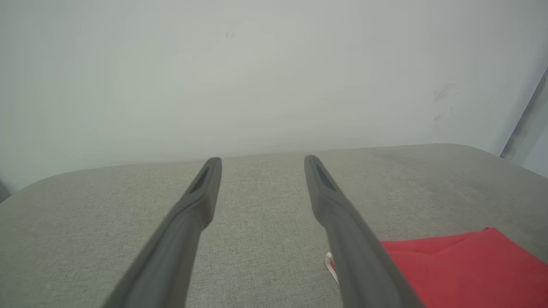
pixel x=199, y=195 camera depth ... 0.080 m
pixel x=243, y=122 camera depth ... 0.616 m
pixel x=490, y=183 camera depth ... 0.383 m
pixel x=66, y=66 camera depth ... 0.465 m
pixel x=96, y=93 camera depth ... 0.503 m
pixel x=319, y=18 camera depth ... 0.541 m
